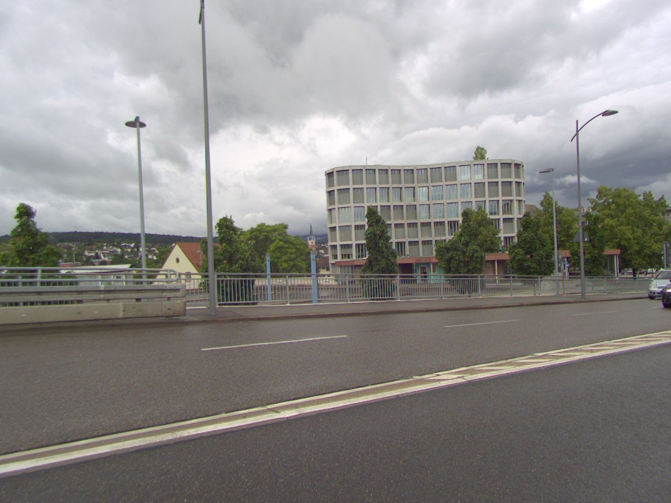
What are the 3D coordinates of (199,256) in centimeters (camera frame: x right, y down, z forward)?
(-462, 16, 1409)

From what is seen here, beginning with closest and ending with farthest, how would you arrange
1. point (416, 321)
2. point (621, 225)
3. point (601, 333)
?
point (601, 333)
point (416, 321)
point (621, 225)

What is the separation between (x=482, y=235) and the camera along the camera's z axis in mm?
57819

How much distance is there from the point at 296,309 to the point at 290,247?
45.7m

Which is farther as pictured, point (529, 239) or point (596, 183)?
point (596, 183)

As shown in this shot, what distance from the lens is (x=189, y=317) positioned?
10.1 meters

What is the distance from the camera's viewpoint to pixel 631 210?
51391mm

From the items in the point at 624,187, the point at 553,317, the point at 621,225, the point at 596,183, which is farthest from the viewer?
the point at 624,187

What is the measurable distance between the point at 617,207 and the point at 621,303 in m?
41.9

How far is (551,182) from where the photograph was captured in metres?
26.7

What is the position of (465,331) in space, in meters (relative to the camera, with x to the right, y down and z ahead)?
(2.75, 1.65, 9.14)

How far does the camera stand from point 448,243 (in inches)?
803

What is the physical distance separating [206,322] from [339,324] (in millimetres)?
3168

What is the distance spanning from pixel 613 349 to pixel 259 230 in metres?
56.1

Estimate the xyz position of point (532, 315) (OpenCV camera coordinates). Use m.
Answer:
(5.52, 1.74, 12.16)

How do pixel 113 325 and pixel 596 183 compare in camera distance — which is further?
pixel 596 183

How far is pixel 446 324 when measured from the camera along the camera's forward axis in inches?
402

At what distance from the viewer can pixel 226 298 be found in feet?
42.7

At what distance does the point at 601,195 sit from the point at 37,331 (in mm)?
58171

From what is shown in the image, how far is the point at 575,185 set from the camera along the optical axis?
854 inches

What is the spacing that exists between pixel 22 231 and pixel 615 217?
187 ft

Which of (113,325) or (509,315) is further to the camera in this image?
(509,315)

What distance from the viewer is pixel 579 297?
20291 mm
